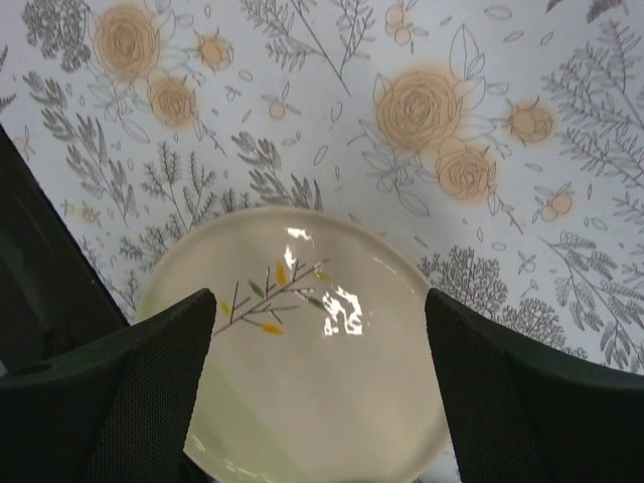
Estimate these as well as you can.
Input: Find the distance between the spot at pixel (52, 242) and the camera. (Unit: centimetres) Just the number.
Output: 27
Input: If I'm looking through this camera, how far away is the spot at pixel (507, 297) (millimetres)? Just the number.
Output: 222
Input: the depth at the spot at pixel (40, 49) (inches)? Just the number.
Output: 9
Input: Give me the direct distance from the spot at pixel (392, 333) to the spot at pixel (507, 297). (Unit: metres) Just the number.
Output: 0.07
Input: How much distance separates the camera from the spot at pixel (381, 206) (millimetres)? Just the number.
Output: 223
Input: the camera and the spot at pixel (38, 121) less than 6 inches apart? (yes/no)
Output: no
